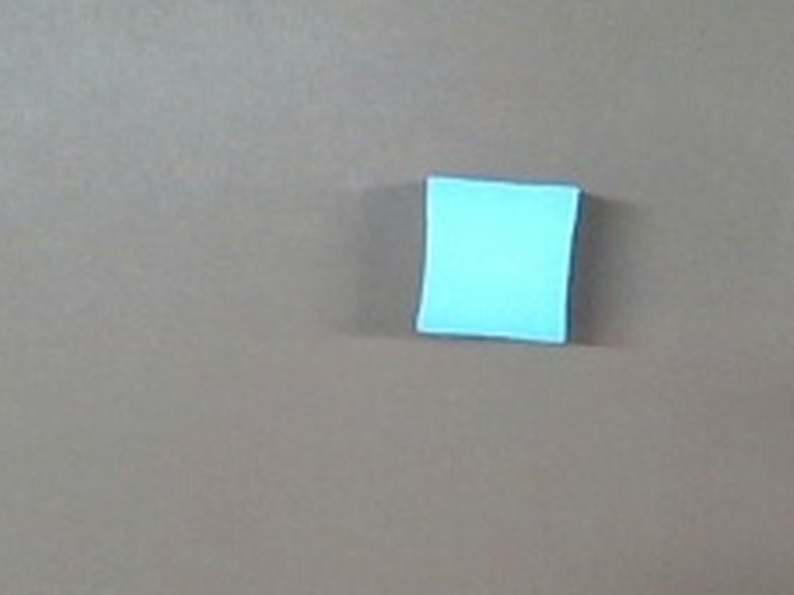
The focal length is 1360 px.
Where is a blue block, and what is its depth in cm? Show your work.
Position in the image: (498, 236)
Opposite edges: (492, 339), (504, 182)
Size in pixels = sqrt((504 - 492)**2 + (339 - 182)**2) = 157 px
Actual size ~ 6.1 cm
Distance = focal length * actual size / size in pixels = 1360 * 6.1 / 157 = 52.8 cm
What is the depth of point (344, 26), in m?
0.575
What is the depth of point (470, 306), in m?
0.540
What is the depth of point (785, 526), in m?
0.606
